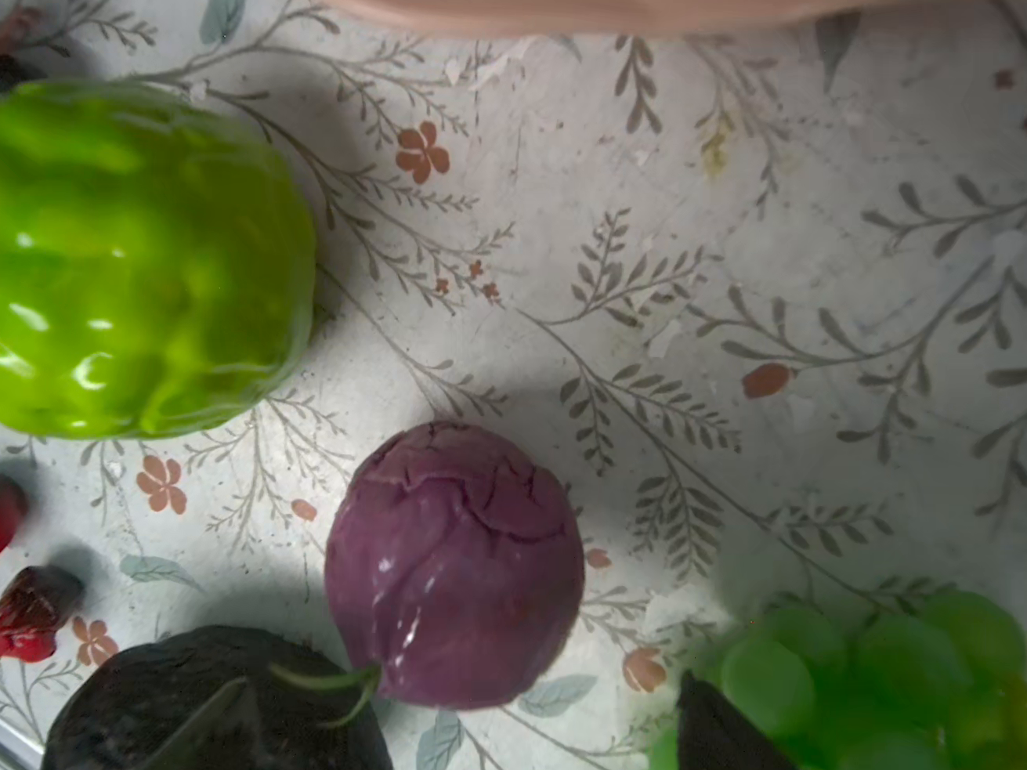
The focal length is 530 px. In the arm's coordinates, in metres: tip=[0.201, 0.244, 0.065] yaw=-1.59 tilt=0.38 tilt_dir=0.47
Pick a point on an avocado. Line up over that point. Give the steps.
Avocado: at (315, 765)
Spot straight below the gripper: (472, 682)
Error right in the picture: about -0.041 m
Error up in the picture: about -0.035 m
Picture right, in the arm's axes = (cos(yaw), sin(yaw)) = (cos(-1.59), sin(-1.59)) = (-0.019, -1.000)
Picture up, in the arm's axes = (-sin(yaw), cos(yaw)) = (1.000, -0.019)
Move = error right * picture right + error up * picture up = -0.041 * (-0.019, -1.000) + (-0.035) * (1.000, -0.019) = (-0.034, 0.042) m
Target = tip + move = (0.201, 0.244) + (-0.034, 0.042) = (0.167, 0.286) m
Distance to move = sqrt((-0.034)^2 + 0.042^2) = 0.054 m
Lined up before moving (within 0.02 m)? 0.054 >= 0.02, so no
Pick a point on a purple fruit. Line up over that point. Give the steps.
Purple fruit: at (452, 562)
Spot straight below the gripper: (472, 682)
Error right in the picture: about -0.003 m
Error up in the picture: about 0.023 m
Picture right, in the arm's axes = (cos(yaw), sin(yaw)) = (cos(-1.59), sin(-1.59)) = (-0.019, -1.000)
Picture up, in the arm's axes = (-sin(yaw), cos(yaw)) = (1.000, -0.019)
Move = error right * picture right + error up * picture up = -0.003 * (-0.019, -1.000) + 0.023 * (1.000, -0.019) = (0.023, 0.003) m
Target = tip + move = (0.201, 0.244) + (0.023, 0.003) = (0.224, 0.247) m
Distance to move = sqrt(0.023^2 + 0.003^2) = 0.023 m
Lined up before moving (within 0.02 m)? 0.023 >= 0.02, so no
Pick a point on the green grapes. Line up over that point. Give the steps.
Green grapes: at (887, 726)
Spot straight below the gripper: (472, 682)
Error right in the picture: about 0.080 m
Error up in the picture: about -0.007 m
Picture right, in the arm's axes = (cos(yaw), sin(yaw)) = (cos(-1.59), sin(-1.59)) = (-0.019, -1.000)
Picture up, in the arm's axes = (-sin(yaw), cos(yaw)) = (1.000, -0.019)
Move = error right * picture right + error up * picture up = 0.080 * (-0.019, -1.000) + (-0.007) * (1.000, -0.019) = (-0.009, -0.080) m
Target = tip + move = (0.201, 0.244) + (-0.009, -0.080) = (0.192, 0.164) m
Distance to move = sqrt((-0.009)^2 + (-0.080)^2) = 0.081 m
Lined up before moving (within 0.02 m)? 0.081 >= 0.02, so no
